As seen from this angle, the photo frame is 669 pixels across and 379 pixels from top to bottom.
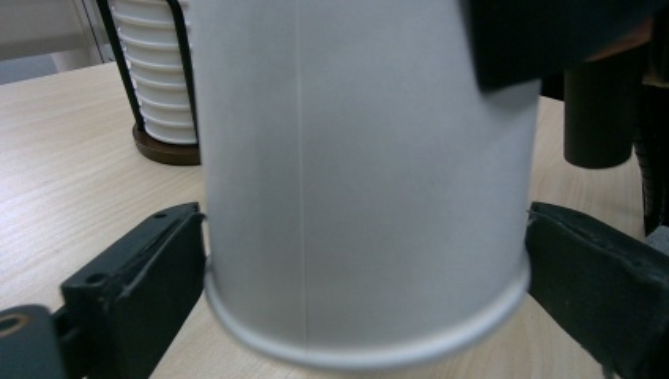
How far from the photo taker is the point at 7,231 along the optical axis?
209 millimetres

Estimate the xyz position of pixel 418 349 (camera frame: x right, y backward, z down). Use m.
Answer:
(0.016, -0.066, 0.031)

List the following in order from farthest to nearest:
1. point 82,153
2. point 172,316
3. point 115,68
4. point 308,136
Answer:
point 115,68 > point 82,153 > point 172,316 > point 308,136

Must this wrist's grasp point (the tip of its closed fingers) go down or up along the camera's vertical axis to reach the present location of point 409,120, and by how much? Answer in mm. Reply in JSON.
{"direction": "up", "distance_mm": 18}

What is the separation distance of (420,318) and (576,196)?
0.924ft

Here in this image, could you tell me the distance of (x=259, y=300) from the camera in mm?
78

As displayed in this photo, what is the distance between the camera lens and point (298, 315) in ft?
0.247

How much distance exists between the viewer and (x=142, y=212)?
23.1 centimetres

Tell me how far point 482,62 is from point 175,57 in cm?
23.6

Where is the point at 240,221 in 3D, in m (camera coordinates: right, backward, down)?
(-0.018, -0.065, 0.006)

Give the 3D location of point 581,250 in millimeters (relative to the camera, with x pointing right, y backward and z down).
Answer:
(51, -70, 13)

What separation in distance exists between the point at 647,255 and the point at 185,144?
28.1cm

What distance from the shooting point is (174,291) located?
75 mm

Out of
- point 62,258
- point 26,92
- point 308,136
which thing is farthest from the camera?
point 26,92

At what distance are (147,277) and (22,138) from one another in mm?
330

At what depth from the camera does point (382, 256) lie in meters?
0.069

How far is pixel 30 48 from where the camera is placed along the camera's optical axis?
135.3 cm

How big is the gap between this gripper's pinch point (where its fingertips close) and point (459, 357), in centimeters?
10.6

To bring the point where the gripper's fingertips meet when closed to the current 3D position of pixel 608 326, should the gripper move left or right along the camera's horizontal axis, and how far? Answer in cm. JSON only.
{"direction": "right", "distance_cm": 4.3}

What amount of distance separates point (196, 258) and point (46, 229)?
0.637 ft

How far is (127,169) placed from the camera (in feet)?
0.875

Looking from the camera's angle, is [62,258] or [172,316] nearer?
[172,316]

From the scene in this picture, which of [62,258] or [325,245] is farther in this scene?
[62,258]

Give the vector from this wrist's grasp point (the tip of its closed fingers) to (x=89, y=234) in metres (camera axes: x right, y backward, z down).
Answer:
(-0.163, -0.098, 0.020)

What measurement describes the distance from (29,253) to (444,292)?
9.32 inches

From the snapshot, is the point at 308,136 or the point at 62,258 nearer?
the point at 308,136

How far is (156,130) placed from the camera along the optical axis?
0.273m
